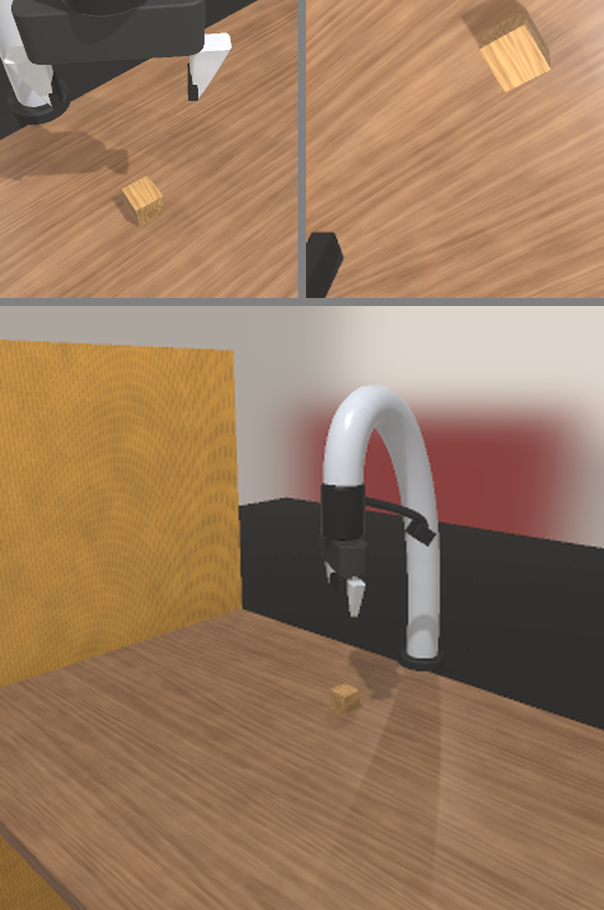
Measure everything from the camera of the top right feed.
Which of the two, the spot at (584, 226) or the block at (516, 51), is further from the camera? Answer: The spot at (584, 226) is deeper.
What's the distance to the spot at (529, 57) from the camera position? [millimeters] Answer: Approximately 257 mm.
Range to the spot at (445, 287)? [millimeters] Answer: I'd estimate 465 mm.
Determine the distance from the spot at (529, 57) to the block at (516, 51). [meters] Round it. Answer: That's roughly 0.01 m.
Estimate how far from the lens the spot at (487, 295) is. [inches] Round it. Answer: Close to 18 in.
